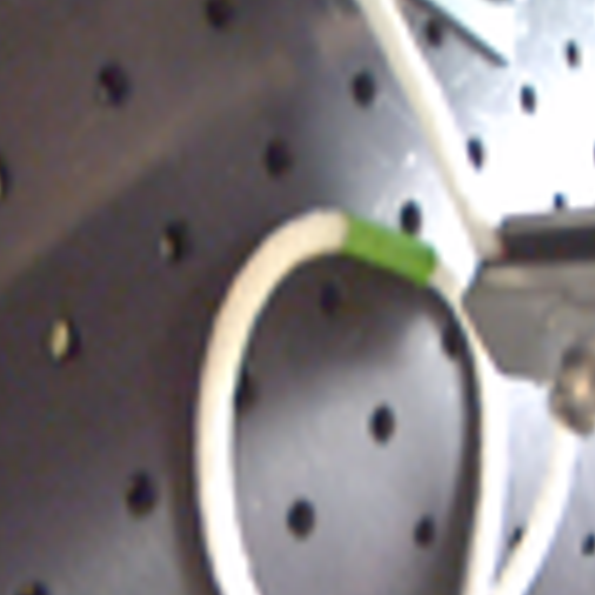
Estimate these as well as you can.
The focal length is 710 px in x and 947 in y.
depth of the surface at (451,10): 0.154m
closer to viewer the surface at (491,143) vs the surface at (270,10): the surface at (270,10)
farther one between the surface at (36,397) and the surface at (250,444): the surface at (250,444)
